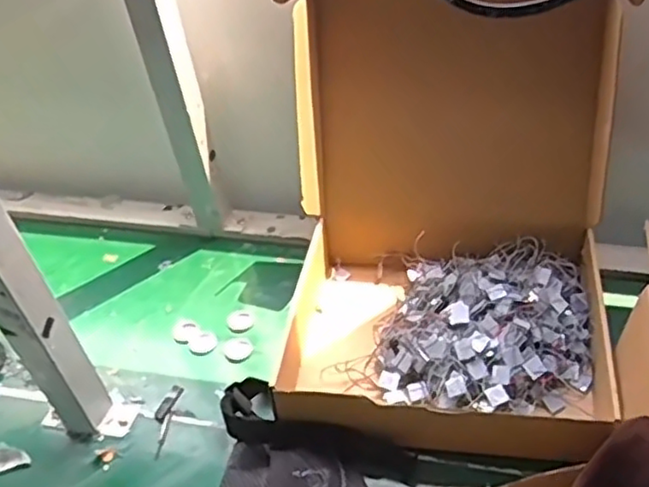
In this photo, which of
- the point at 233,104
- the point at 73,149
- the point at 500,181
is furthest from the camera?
the point at 73,149

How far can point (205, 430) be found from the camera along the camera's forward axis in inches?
29.95

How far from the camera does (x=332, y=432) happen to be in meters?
0.713

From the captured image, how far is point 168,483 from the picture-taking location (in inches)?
28.13

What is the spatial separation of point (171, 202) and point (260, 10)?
0.350 m

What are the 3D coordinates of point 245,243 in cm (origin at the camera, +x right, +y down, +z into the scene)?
(-11.4, 0.0, 101.4)

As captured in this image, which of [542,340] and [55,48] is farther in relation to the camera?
[55,48]

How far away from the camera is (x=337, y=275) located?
0.927m

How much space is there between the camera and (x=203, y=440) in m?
0.751

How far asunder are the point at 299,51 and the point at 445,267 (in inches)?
12.59

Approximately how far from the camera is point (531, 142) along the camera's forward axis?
2.651 ft

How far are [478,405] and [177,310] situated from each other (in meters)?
0.427

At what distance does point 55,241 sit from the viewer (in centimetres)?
106.5

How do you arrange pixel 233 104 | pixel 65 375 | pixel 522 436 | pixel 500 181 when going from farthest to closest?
pixel 233 104 > pixel 500 181 > pixel 65 375 > pixel 522 436

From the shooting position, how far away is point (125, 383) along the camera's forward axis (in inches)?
33.08

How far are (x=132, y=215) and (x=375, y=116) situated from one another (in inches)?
17.35

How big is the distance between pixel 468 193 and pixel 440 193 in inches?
1.47

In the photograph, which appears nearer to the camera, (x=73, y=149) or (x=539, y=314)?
(x=539, y=314)

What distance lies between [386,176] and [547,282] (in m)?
0.261

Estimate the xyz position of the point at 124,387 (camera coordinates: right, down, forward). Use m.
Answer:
(-0.238, 0.173, 0.837)

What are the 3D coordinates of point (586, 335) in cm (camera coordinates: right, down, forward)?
(30.8, 10.9, 76.5)

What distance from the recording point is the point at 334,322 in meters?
0.853

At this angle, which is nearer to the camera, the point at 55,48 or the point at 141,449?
the point at 141,449
